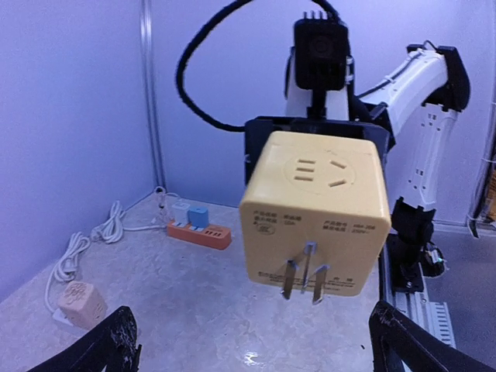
Q: Quick one: is the yellow plug at 315,221 leftward of the tool tip?
A: nope
Q: Going 0.77cm along the direction the fingers point: short of the yellow plug at 315,221 still?
A: yep
